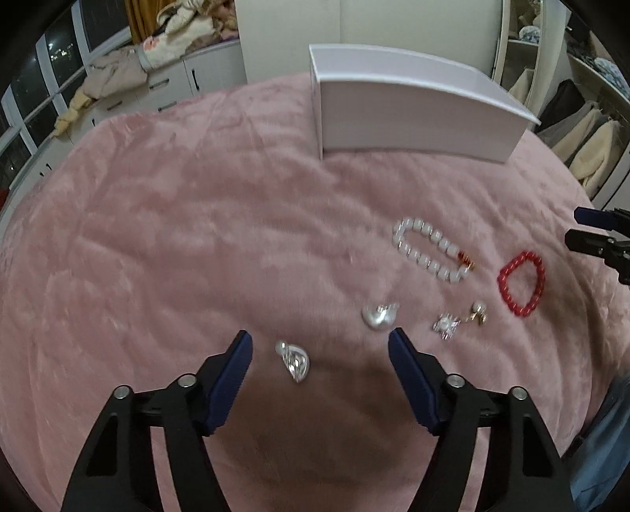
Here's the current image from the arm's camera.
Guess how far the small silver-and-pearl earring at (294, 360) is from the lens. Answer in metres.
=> approximately 0.154 m
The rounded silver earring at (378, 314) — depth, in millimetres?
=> approximately 170 mm
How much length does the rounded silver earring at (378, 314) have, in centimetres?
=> approximately 2.5 cm
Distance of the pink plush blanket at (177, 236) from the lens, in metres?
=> approximately 0.199 m
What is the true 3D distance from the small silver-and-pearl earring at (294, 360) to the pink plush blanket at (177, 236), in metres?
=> approximately 0.155 m
